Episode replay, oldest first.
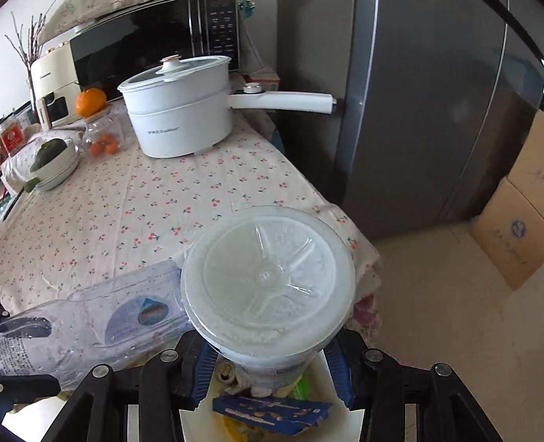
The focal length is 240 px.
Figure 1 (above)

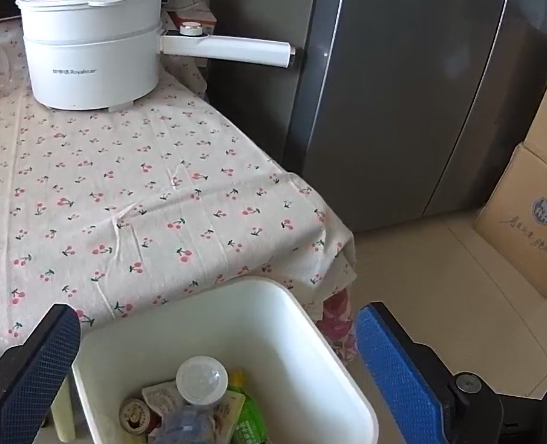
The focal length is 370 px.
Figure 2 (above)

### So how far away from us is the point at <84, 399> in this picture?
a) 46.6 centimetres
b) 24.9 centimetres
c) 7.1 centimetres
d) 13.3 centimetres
b

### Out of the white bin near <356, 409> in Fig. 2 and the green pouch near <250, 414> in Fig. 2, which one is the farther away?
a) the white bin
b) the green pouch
b

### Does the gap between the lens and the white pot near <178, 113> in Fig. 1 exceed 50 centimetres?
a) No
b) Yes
a

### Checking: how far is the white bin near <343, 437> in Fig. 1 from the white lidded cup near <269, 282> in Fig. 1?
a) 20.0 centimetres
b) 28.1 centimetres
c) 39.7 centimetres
b

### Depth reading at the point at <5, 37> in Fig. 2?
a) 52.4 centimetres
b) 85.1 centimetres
a

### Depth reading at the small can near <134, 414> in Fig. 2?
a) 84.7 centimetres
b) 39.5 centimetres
b

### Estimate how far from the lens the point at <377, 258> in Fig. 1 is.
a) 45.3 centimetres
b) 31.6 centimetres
b

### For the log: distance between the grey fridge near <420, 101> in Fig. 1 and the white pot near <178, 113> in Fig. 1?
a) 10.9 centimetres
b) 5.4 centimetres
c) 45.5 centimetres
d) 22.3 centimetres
c

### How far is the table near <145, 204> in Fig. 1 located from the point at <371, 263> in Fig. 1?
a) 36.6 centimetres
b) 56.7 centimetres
a

